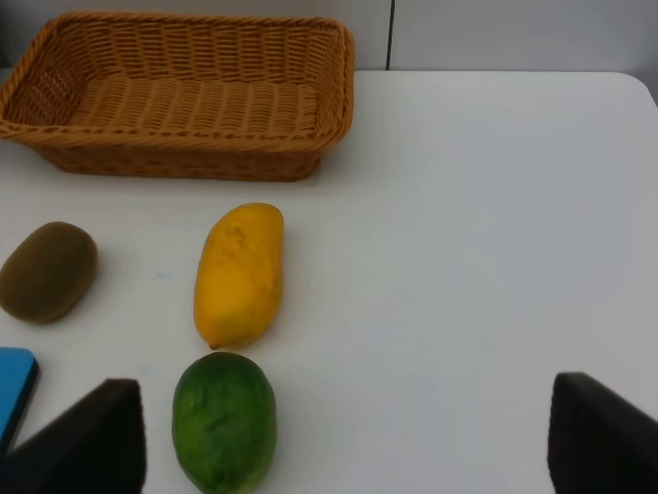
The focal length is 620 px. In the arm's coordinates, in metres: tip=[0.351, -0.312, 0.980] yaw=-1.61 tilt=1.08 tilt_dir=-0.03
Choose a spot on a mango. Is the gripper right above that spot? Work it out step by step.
Mango: at (239, 272)
Spot straight below the gripper: below the picture
Gap right in the picture ~ -0.067 m
Gap up in the picture ~ 0.197 m
Picture right, in the arm's axes = (cos(yaw), sin(yaw)) = (cos(-1.61), sin(-1.61)) = (-0.039, -0.999)
Picture up, in the arm's axes = (-sin(yaw), cos(yaw)) = (0.999, -0.039)
Move = gap right * picture right + gap up * picture up = -0.067 * (-0.039, -0.999) + 0.197 * (0.999, -0.039) = (0.199, 0.059) m
Goal = tip + move = (0.351, -0.312) + (0.199, 0.059) = (0.550, -0.253) m
Distance to move = sqrt(0.199**2 + 0.059**2) = 0.208 m
Lined up (within 0.02 m)? 0.208 >= 0.02, so no
